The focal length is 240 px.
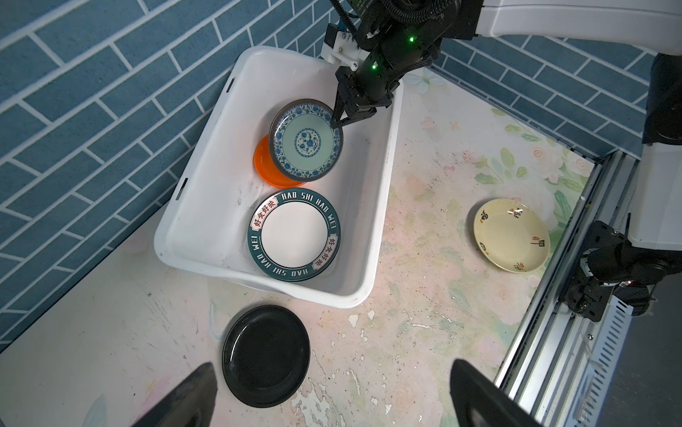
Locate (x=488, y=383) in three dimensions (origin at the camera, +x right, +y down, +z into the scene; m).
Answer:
(0.052, 0.046, 0.078)

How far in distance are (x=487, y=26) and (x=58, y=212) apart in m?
0.632

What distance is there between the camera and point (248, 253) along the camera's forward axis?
475 mm

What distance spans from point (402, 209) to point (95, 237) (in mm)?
609

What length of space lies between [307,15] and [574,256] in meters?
0.751

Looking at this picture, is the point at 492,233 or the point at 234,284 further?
the point at 492,233

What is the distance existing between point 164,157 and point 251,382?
0.427m

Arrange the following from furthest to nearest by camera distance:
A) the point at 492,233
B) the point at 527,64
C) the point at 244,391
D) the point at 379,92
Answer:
the point at 527,64
the point at 492,233
the point at 244,391
the point at 379,92

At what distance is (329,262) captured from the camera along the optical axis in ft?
1.454

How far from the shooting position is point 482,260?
0.484m

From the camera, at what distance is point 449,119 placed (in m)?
0.598

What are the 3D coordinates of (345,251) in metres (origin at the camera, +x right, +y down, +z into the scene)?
(0.028, 0.034, 0.477)

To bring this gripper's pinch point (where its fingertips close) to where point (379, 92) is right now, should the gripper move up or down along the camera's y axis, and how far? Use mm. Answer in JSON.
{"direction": "up", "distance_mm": 245}

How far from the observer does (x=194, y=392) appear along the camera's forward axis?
77 mm

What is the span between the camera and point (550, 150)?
57.3 centimetres

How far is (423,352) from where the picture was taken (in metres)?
0.428

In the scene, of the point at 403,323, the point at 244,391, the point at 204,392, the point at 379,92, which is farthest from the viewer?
the point at 403,323

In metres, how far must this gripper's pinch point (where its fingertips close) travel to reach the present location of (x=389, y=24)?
0.362

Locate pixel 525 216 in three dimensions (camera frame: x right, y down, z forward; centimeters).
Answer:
(41.7, -3.4, 51.4)

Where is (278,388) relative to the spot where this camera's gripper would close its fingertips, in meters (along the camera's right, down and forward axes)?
(-0.088, 0.190, 0.306)

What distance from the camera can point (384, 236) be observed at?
1.635ft

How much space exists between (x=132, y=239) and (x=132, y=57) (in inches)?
12.34

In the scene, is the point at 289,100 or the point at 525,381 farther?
the point at 289,100

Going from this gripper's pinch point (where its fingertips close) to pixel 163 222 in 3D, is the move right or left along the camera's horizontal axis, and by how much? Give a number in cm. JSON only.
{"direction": "left", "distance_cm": 24.2}

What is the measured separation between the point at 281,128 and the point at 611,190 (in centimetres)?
73.8

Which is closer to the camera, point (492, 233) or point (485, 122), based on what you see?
point (492, 233)

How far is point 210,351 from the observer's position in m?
0.427
